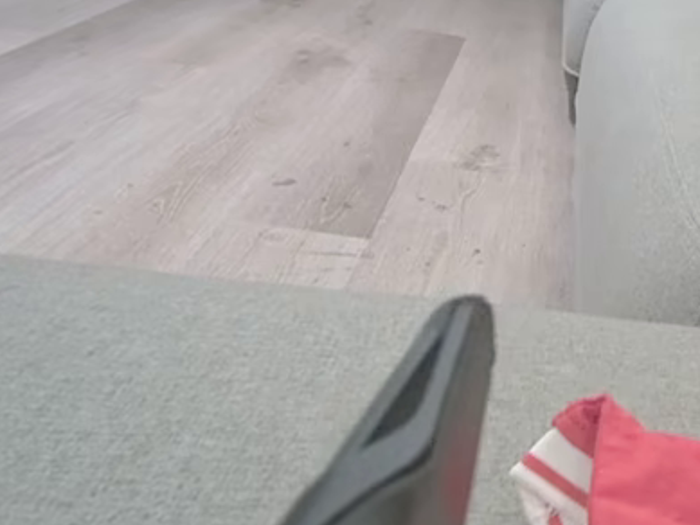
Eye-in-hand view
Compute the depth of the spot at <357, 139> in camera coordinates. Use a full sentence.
The spot at <357, 139> is at a depth of 155.7 cm.
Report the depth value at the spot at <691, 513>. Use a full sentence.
In this image, the depth of the spot at <691, 513> is roughly 19.8 cm.
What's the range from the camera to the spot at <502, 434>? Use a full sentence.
From where the picture was taken, the spot at <502, 434> is about 27.6 cm away.
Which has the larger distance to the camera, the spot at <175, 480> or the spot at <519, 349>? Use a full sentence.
Of the spot at <175, 480> and the spot at <519, 349>, the one sitting further away is the spot at <519, 349>.
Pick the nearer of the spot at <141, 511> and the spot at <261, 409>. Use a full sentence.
Of the spot at <141, 511> and the spot at <261, 409>, nearest the camera position is the spot at <141, 511>.
